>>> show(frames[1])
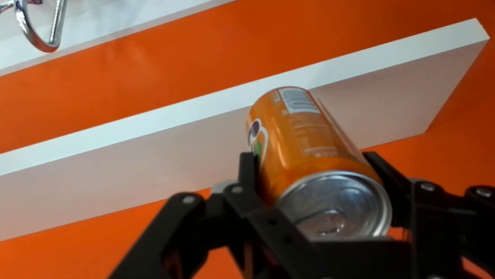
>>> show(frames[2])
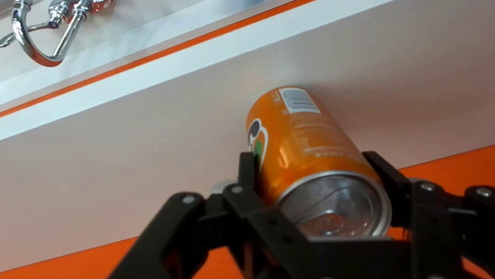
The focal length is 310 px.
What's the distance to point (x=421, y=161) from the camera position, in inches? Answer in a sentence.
From the lens, point (x=421, y=161) is about 12.3 inches away.

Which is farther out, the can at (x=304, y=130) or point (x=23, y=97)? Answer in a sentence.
Measured from the camera, the farther of the can at (x=304, y=130) and point (x=23, y=97) is point (x=23, y=97).

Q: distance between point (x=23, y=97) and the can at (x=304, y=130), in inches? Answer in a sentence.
The segment joining point (x=23, y=97) and the can at (x=304, y=130) has a length of 30.4 inches.

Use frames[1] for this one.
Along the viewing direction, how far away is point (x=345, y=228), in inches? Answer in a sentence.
The depth at point (x=345, y=228) is 5.4 inches.

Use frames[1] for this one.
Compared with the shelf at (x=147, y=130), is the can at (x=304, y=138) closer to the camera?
yes

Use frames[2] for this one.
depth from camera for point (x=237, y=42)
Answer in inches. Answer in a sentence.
Point (x=237, y=42) is at a depth of 7.5 inches.

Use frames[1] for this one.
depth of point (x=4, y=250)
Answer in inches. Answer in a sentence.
The estimated depth of point (x=4, y=250) from the camera is 20.4 inches.

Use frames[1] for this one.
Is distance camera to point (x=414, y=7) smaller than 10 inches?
no

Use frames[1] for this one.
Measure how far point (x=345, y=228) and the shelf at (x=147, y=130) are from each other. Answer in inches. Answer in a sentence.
As the crow flies, point (x=345, y=228) to the shelf at (x=147, y=130) is 8.7 inches.

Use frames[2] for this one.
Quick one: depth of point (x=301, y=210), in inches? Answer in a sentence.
The depth at point (x=301, y=210) is 5.2 inches.

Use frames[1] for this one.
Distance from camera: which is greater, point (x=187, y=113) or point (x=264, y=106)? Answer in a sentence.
Depth comparison of point (x=187, y=113) and point (x=264, y=106): the farther is point (x=187, y=113).

